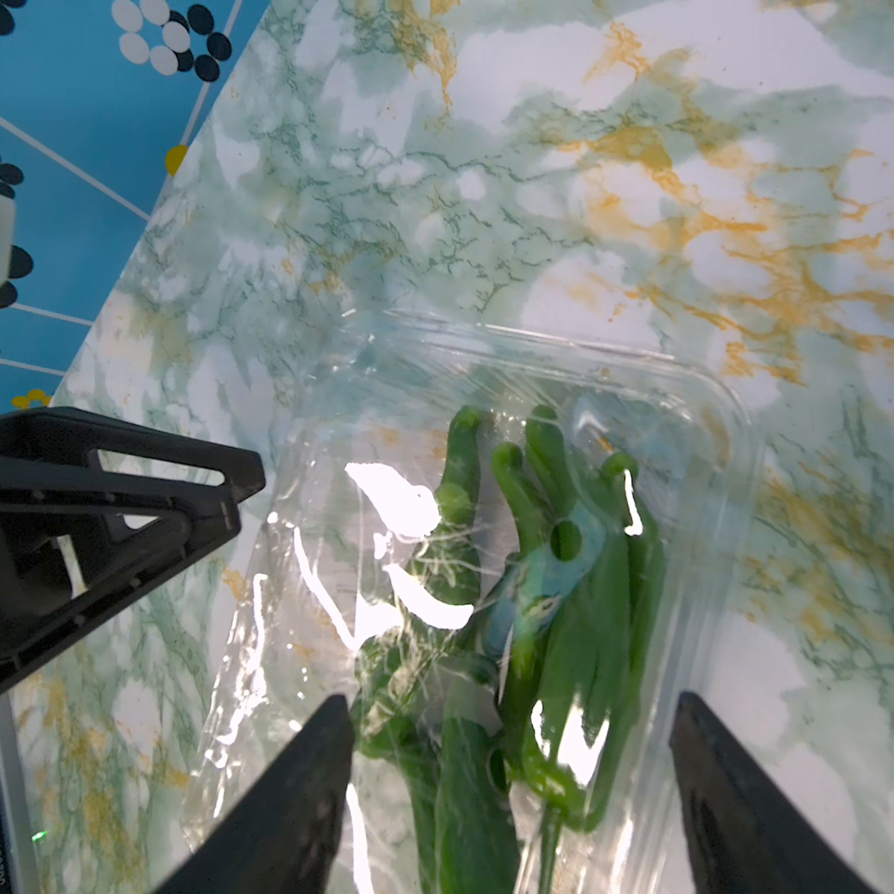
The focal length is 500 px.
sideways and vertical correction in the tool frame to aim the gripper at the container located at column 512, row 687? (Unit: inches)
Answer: right by 0.1in and down by 1.2in
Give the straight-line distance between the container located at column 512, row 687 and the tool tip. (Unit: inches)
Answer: 1.8in
